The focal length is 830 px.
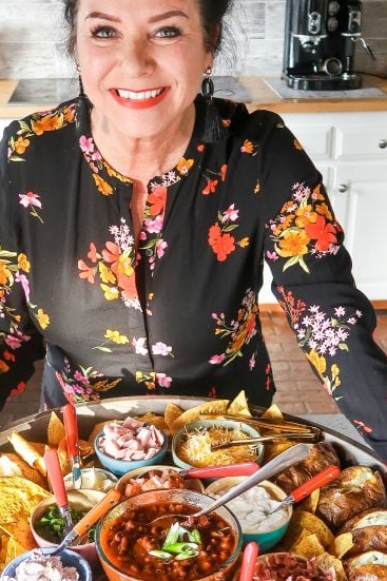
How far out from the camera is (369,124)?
3621 millimetres

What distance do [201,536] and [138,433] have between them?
0.24m

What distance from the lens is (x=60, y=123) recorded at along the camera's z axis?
4.89 ft

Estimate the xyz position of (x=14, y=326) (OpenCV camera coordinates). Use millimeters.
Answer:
(-320, 65, 1475)

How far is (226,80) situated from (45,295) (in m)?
2.70

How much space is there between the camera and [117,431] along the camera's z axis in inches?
50.1

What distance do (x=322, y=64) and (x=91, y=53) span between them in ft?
8.80

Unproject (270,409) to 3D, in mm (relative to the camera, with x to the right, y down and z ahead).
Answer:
(126, 196, 1356)

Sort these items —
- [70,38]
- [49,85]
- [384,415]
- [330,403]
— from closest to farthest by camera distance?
[384,415] < [70,38] < [330,403] < [49,85]

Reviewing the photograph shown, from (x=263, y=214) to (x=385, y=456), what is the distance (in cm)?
49

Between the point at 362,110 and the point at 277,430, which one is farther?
the point at 362,110

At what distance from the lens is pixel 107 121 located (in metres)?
1.44

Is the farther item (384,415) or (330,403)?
(330,403)

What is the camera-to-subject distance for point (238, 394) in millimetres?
1425

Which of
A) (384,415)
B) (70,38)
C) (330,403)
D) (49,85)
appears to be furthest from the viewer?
(49,85)

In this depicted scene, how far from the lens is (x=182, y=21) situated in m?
1.28

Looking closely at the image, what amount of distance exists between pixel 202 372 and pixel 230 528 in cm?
48

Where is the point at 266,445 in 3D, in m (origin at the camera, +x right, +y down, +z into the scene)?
(0.11, 0.24, 1.27)

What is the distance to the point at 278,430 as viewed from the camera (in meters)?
1.30

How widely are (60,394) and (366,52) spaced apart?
10.4ft

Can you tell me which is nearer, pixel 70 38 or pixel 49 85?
pixel 70 38

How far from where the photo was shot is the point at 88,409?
53.9 inches

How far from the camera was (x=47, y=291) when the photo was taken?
4.89ft
